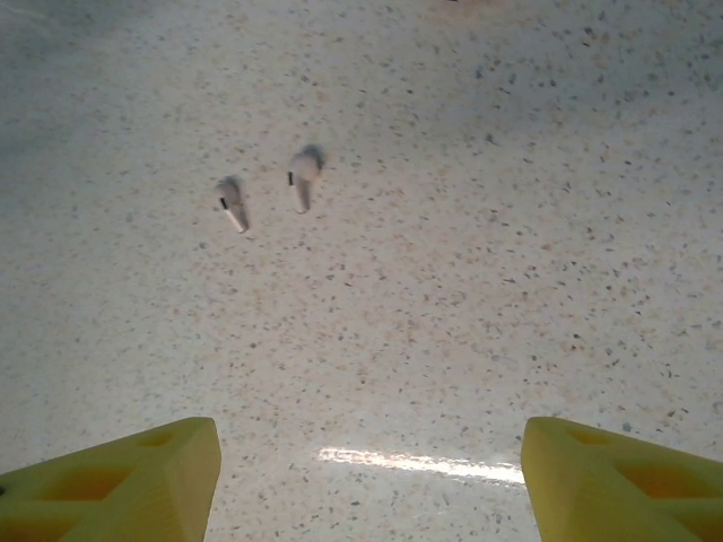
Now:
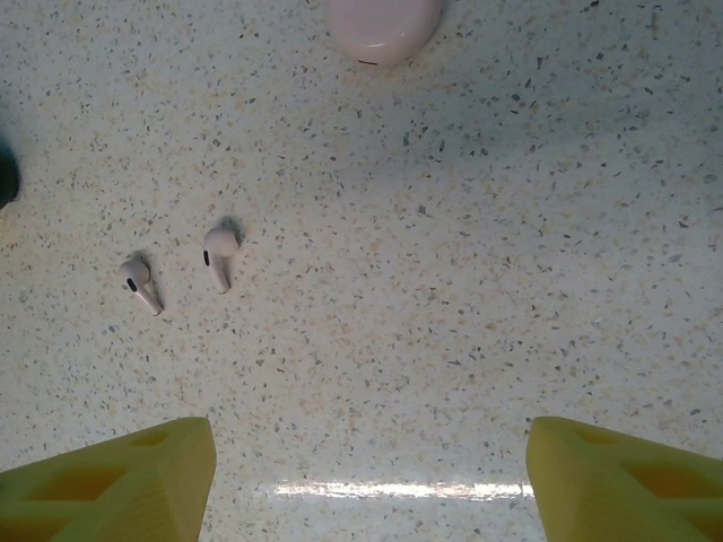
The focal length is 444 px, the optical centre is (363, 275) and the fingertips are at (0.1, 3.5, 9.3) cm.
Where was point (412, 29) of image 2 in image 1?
out of view
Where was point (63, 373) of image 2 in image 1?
[159, 283]
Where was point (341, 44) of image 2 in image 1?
out of view
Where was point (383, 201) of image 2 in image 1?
[454, 132]
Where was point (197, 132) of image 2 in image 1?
[288, 70]
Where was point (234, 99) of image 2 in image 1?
[323, 39]
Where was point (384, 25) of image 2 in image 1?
out of view
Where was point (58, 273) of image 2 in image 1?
[159, 197]
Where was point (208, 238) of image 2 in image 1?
[292, 163]
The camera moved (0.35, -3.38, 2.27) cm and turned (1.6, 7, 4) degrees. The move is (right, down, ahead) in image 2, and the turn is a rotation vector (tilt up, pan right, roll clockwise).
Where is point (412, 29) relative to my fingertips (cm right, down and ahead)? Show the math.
In image 1: out of view, so can't triangulate
Depth ≈ 17.4 cm
Right of the camera = (x − centre x) × depth ÷ focal length = (412 − 363) × 17.4 ÷ 444 = 1.9 cm
Down from the camera = (y − centre y) × depth ÷ focal length = (29 − 275) × 17.4 ÷ 444 = -9.6 cm
From the fingertips = (right, down, depth) − fingertips = (1.9, -9.6, 17.4) − (0.1, 3.5, 9.3) = (1.8, -13.1, 8.1) cm
Between the fingers? no
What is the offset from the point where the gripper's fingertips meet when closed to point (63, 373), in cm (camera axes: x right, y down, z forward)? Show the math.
In image 1: (159, 283)
Lens distortion: small
With the camera's turn undone = (159, 283) rotated by (-1.6, -7, -4) degrees = (90, 314)
Shift in y = 314 − 373 = -59 px
Pixels from centre = 314 − 275 = 39 px
Depth = (focal length × move down − pixels from centre × move ahead) ÷ shift = (444 × (-3.38) − 39 × 2.27) ÷ (-59) = (-1500.72 − 88.53) ÷ (-59) = -1589.25 ÷ (-59) = 26.9 cm
Right of the camera ≈ -18.4 cm
Down from the camera ≈ 6.0 cm
From the fingertips = (right, down, depth) − fingertips = (-18.4, 6.0, 26.9) − (0.1, 3.5, 9.3) = (-18.5, 2.5, 17.6) cm
Between the fingers? no
